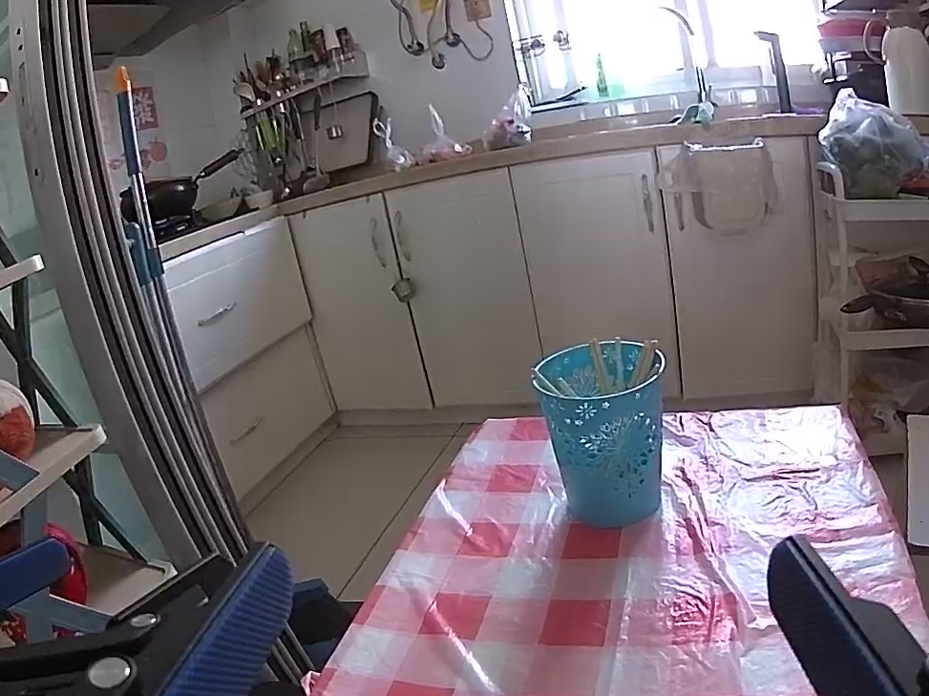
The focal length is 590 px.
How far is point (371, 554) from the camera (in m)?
1.31
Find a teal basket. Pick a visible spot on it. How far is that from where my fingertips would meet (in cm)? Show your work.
Where the fingertips would meet: pixel (536, 544), depth ~ 12.9 cm
Teal basket: pixel (607, 439), depth ~ 52.9 cm
Forward = object depth - fingertip depth = 52.9 - 12.9 = 40.0 cm
Right of the fingertips ~ 6.8 cm
Down from the fingertips ~ 1.5 cm
Straight-line distance = sqrt(forward**2 + right**2 + down**2) = sqrt(40.0**2 + 6.8**2 + 1.5**2) = 40.6 cm
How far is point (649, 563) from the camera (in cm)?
52.9
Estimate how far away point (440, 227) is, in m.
1.54
